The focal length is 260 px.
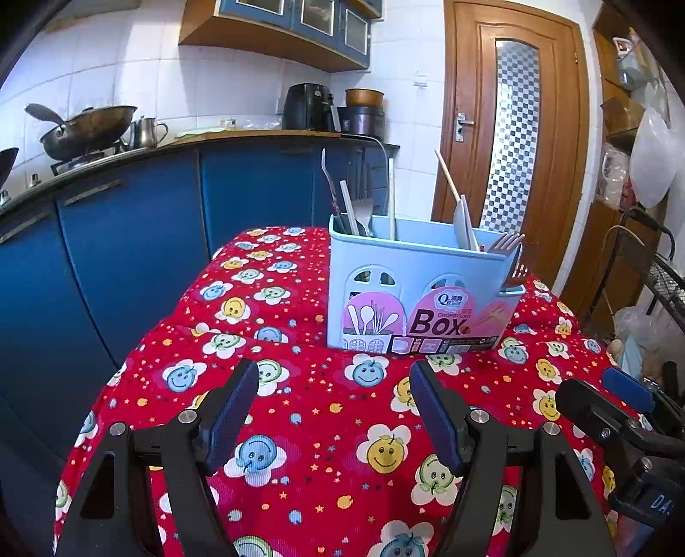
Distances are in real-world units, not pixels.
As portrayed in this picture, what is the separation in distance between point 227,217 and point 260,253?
369 mm

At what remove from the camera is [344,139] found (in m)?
0.975

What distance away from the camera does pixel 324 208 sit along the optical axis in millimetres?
1065

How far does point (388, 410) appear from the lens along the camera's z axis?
18.3 cm

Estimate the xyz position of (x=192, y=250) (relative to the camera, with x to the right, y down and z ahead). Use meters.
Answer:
(-0.387, -0.117, 0.632)

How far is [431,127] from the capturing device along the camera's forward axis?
124.0 cm

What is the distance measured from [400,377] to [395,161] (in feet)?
5.114

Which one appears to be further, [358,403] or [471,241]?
[471,241]

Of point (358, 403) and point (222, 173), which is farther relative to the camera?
point (222, 173)

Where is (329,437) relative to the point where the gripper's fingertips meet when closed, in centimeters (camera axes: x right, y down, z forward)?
(-0.4, 6.4, 3.2)

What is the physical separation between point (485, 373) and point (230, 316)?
0.270m

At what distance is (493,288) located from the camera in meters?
0.198

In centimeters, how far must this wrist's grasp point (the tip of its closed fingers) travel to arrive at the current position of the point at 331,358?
9.9

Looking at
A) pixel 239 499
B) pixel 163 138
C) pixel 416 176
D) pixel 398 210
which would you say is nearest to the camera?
pixel 239 499

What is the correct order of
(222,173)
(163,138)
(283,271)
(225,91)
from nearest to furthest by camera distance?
(283,271) → (222,173) → (163,138) → (225,91)

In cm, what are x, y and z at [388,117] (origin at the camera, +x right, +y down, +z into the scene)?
(32.0, -107.7, 133.9)

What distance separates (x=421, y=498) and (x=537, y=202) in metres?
1.560

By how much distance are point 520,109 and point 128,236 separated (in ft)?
5.779

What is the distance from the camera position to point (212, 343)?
230 millimetres

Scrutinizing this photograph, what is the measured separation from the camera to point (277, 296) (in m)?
0.304

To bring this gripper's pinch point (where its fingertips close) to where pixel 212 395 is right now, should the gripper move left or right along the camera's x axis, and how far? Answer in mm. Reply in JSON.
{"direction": "left", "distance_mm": 44}

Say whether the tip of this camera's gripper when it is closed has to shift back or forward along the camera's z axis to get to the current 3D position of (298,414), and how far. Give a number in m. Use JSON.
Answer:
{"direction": "forward", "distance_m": 0.046}

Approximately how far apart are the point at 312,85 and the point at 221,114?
0.448 meters

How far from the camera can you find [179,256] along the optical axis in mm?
601

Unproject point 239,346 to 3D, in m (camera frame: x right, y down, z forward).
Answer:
(-0.090, 0.049, 0.231)

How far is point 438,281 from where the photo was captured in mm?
195
